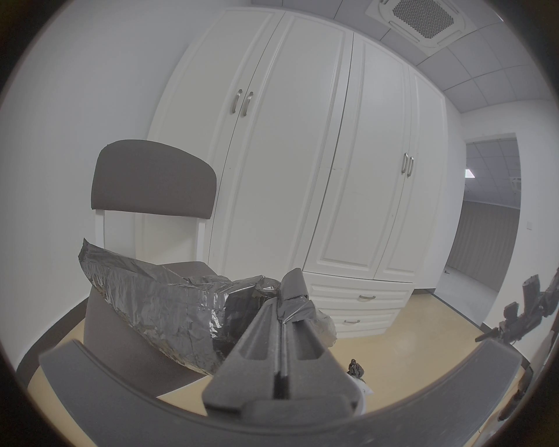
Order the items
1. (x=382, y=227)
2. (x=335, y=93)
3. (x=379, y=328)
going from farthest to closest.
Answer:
(x=379, y=328), (x=382, y=227), (x=335, y=93)

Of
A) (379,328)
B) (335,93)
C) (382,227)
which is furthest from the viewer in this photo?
(379,328)

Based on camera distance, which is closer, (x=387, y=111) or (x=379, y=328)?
(x=387, y=111)

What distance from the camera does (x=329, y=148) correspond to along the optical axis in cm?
54.0

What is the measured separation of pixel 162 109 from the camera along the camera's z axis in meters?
0.447

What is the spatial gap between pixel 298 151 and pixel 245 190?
0.819ft

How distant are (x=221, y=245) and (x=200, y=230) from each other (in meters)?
0.109

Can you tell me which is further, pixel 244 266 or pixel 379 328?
pixel 379 328

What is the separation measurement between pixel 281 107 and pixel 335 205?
0.442m

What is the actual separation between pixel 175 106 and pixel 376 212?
99.0 cm

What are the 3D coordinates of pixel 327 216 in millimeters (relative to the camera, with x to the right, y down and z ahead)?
(193, -31, 594)

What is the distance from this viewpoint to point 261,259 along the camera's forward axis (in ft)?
2.001

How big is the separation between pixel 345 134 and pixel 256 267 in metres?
0.667

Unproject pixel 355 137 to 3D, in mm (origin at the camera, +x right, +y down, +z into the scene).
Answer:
(321, -365, 536)

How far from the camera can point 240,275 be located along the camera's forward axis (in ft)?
2.023

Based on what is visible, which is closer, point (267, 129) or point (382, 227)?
point (267, 129)

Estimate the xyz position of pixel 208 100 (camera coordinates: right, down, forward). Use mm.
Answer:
(-282, -496, 462)

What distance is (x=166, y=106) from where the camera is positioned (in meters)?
0.446

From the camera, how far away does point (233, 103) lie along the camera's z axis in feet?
1.531

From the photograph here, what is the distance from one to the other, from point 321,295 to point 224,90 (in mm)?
984

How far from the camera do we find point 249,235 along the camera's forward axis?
58.6 centimetres

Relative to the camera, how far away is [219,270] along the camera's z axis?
607 mm

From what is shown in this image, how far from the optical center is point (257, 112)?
1.615 feet
